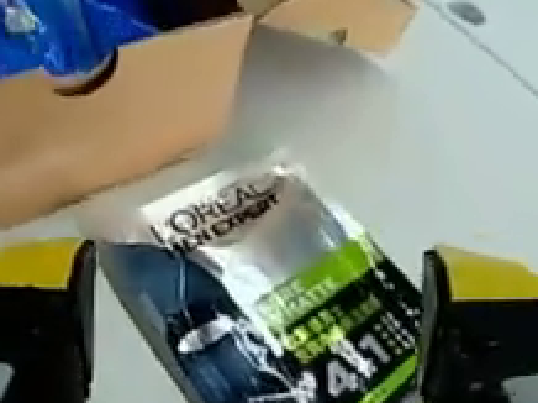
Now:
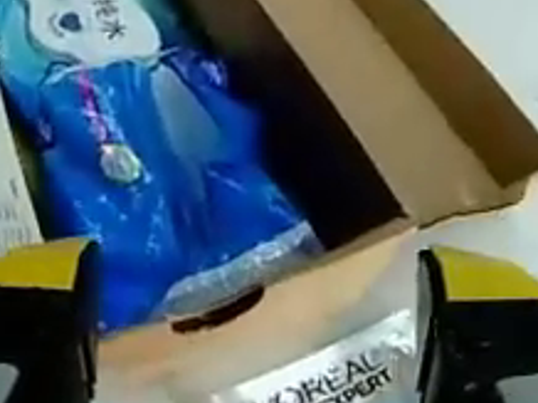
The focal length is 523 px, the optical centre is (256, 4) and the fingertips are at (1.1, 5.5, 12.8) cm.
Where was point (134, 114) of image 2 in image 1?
out of view
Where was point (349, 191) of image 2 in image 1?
[201, 8]
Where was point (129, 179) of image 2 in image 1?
[27, 30]
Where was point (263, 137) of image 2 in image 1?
out of view
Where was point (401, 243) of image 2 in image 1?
[243, 41]
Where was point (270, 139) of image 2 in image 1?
out of view
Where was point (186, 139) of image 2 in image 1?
out of view
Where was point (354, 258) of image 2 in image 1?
[190, 34]
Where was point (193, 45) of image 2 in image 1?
out of view
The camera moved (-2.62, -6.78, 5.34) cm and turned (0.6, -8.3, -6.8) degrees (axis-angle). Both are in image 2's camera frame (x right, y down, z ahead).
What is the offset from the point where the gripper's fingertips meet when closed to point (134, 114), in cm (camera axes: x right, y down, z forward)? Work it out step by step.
Same point in image 1: out of view, so can't triangulate
Depth ≈ 21.6 cm
Right of the camera ≈ -5.2 cm
Down from the camera ≈ 4.7 cm
Offset = (right, down, depth) − fingertips = (-5.2, 4.7, 21.6) − (1.1, 5.5, 12.8) = (-6.3, -0.8, 8.8) cm
Between the fingers? no
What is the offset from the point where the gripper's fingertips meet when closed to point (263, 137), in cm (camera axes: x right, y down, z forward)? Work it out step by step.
Same point in image 1: out of view, so can't triangulate
Depth ≈ 21.6 cm
Right of the camera = (x − centre x) × depth ÷ focal length = (263 − 256) × 21.6 ÷ 523 = 0.3 cm
Down from the camera = (y − centre y) × depth ÷ focal length = (137 − 4) × 21.6 ÷ 523 = 5.5 cm
Offset = (right, down, depth) − fingertips = (0.3, 5.5, 21.6) − (1.1, 5.5, 12.8) = (-0.8, 0.0, 8.8) cm
Between the fingers? no
